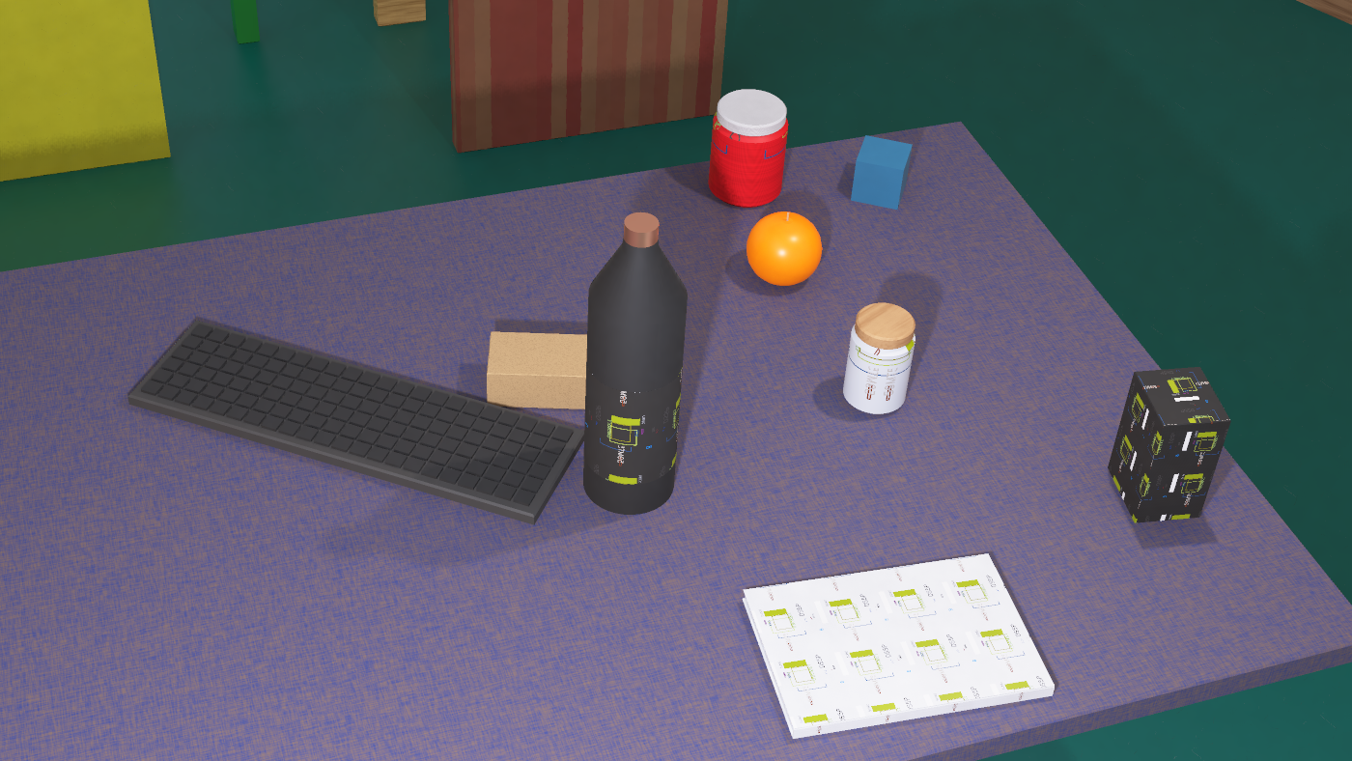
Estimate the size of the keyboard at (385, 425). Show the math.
Actual size ≈ 43.3 cm
Edges: (160, 359), (561, 478)
Size in the image = √((561 - 160)² + (478 - 359)²) = 418 px
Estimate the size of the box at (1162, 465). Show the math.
Actual size ≈ 15.3 cm
Edges: (1147, 522), (1190, 368)
Size in the image = √((1190 - 1147)² + (522 - 368)²) = 160 px
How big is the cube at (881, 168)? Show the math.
Actual size ≈ 7.5 cm
Edges: (874, 204), (887, 140)
Size in the image = √((887 - 874)² + (204 - 140)²) = 65 px
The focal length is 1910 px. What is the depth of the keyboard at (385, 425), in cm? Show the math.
Distance = focal length · actual size / size in the image = 1910 · 43.3 / 418 = 197.9 cm
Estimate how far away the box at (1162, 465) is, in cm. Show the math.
Distance = focal length · actual size / size in the image = 1910 · 15.3 / 160 = 182.6 cm
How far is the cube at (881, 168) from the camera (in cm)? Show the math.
Distance = focal length · actual size / size in the image = 1910 · 7.5 / 65 = 220.4 cm
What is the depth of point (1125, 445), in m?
1.848
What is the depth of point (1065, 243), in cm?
341.6
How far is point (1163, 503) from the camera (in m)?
1.829
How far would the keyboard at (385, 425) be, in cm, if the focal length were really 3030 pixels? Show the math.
Distance = focal length · actual size / size in the image = 3030 · 43.3 / 418 = 313.9 cm
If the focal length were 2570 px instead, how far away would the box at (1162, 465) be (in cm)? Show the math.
Distance = focal length · actual size / size in the image = 2570 · 15.3 / 160 = 245.8 cm
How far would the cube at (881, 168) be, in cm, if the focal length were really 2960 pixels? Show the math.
Distance = focal length · actual size / size in the image = 2960 · 7.5 / 65 = 341.5 cm
